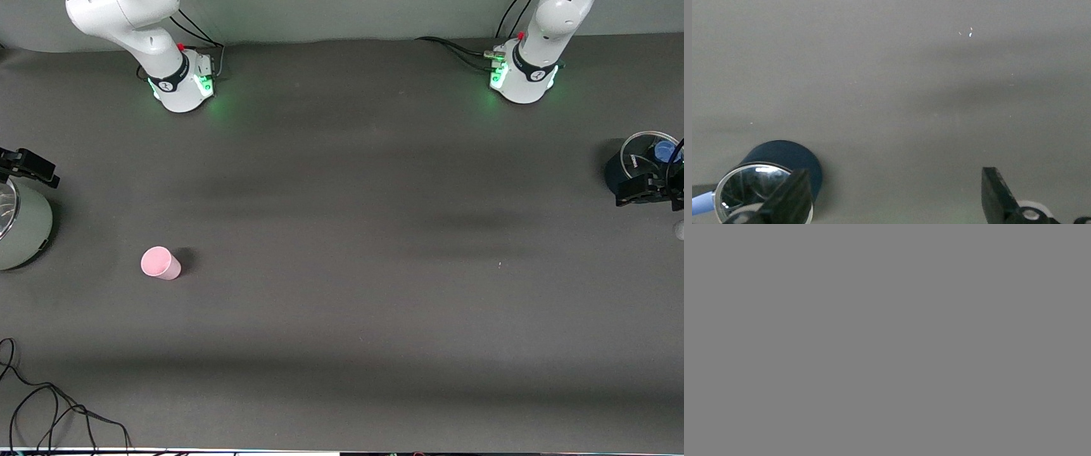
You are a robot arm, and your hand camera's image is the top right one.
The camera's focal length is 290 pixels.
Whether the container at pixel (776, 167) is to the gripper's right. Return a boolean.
false

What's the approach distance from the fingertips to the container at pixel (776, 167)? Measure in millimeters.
337

